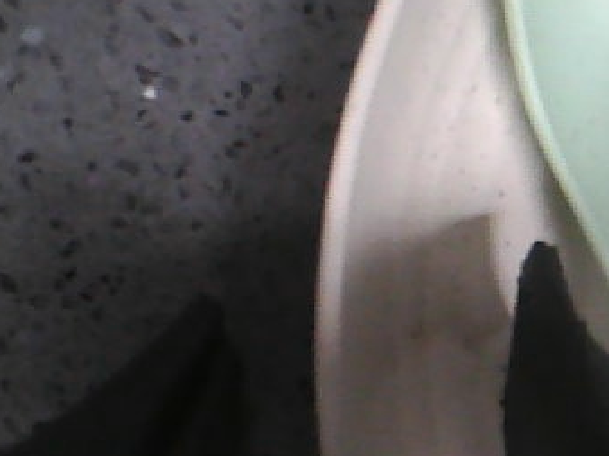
The z-distance from the camera to point (x=453, y=36) is 13 centimeters.
The estimated depth of point (x=187, y=76) from the camera is 13 centimeters.
The range from the camera to point (x=88, y=403) is 10 centimeters.
Along the camera's viewing axis, point (x=191, y=255) is 14 centimeters out.
